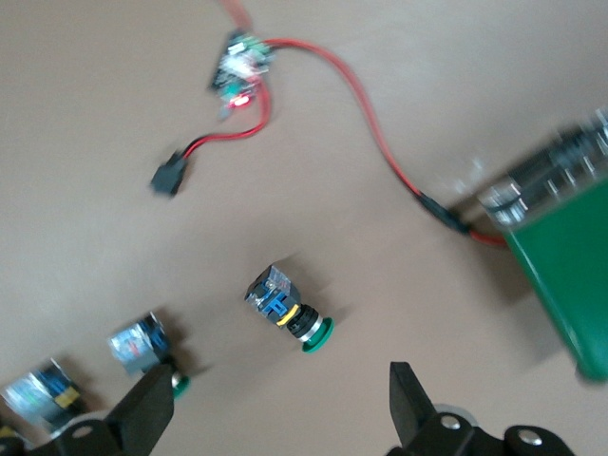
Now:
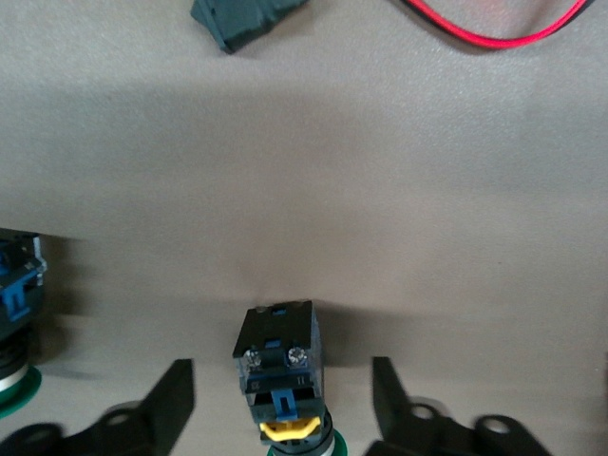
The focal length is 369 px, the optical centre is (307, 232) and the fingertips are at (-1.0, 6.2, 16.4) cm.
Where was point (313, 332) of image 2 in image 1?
[273, 273]
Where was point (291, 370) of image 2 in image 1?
[270, 290]
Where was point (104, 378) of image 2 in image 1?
[215, 364]
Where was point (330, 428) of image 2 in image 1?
[312, 311]
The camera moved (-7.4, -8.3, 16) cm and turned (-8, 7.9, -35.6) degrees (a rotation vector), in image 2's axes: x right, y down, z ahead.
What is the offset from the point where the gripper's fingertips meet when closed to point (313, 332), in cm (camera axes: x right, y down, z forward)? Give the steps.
Match in image 1: (273, 273)
Lens distortion: small
Without the rotation = (273, 273) rotated by (8, -7.9, 35.6) degrees = (222, 181)
Disparity in y = 181 - 332 = -151 px
Pixels from centre = 181 - 232 = -51 px
Depth = (focal length * move down - pixels from centre * move ahead) / disparity = (369 * (-8.3) - (-51) * 16) / (-151) = (-3062.7 - (-816)) / (-151) = -2246.7 / (-151) = 14.9 cm
Right of the camera = (x - centre x) * depth / focal length = (313 - 307) * 14.9 / 369 = 0.2 cm
Down from the camera = (y - centre y) * depth / focal length = (332 - 232) * 14.9 / 369 = 4.0 cm
From the fingertips = (right, down, depth) - fingertips = (0.2, 4.0, 14.9) - (-1.0, 6.2, 16.4) = (1.2, -2.2, -1.5) cm
Would closing now pinch that exact spot? no
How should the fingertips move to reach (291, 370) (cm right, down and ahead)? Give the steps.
Match in image 1: (270, 290)
Lens distortion: small
Without the rotation = (270, 290) rotated by (8, -7.9, 35.6) degrees = (209, 194)
Disparity in y = 194 - 370 = -176 px
Pixels from centre = 194 - 232 = -38 px
Depth = (focal length * move down - pixels from centre * move ahead) / disparity = (369 * (-8.3) - (-38) * 16) / (-176) = (-3062.7 - (-608)) / (-176) = -2454.7 / (-176) = 13.9 cm
Right of the camera = (x - centre x) * depth / focal length = (291 - 307) * 13.9 / 369 = -0.6 cm
Down from the camera = (y - centre y) * depth / focal length = (370 - 232) * 13.9 / 369 = 5.2 cm
From the fingertips = (right, down, depth) - fingertips = (-0.6, 5.2, 13.9) - (-1.0, 6.2, 16.4) = (0.4, -1.0, -2.5) cm
Would closing now pinch that exact spot? maybe
